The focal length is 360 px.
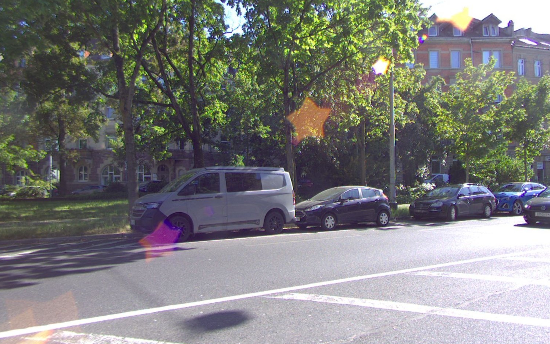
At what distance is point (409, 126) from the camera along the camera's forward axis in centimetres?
2678

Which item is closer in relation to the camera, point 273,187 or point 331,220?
point 273,187

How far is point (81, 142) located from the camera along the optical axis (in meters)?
42.5

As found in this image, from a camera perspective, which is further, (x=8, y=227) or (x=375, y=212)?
(x=375, y=212)

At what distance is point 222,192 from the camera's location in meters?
10.2

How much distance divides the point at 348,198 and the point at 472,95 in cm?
1208

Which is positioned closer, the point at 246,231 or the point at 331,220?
the point at 246,231

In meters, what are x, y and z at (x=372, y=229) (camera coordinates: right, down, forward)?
(2.99, 1.71, 11.39)

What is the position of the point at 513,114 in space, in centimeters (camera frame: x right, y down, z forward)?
(1192, -279, 1896)

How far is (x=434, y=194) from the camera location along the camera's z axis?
1608 cm

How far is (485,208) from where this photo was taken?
1693 cm

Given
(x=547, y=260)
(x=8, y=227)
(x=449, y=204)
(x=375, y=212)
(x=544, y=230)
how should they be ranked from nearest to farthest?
(x=547, y=260)
(x=8, y=227)
(x=544, y=230)
(x=375, y=212)
(x=449, y=204)

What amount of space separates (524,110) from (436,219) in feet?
39.4

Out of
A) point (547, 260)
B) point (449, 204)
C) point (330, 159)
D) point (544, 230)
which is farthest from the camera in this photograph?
point (330, 159)

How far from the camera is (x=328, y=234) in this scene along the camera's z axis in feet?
33.9

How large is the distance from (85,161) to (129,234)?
116 feet

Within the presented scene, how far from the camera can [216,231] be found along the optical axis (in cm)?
1150

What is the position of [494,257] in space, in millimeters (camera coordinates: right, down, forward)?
(4054, 1522, 6988)

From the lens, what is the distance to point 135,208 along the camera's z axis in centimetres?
968

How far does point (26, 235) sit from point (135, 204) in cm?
326

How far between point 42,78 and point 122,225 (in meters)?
10.9

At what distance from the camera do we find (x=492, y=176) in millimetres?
28414

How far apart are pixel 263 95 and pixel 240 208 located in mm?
10820
